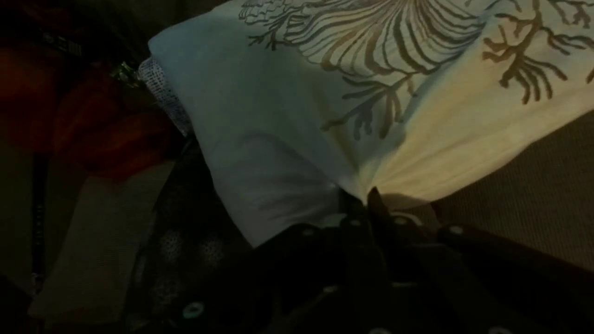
the spot at [107, 198] range from camera = 98.1 centimetres
the spot at [148, 170] range from camera = 96.9 centimetres
the spot at [97, 199] range from camera = 100.1 centimetres
the spot at [60, 234] range from camera = 104.5 centimetres
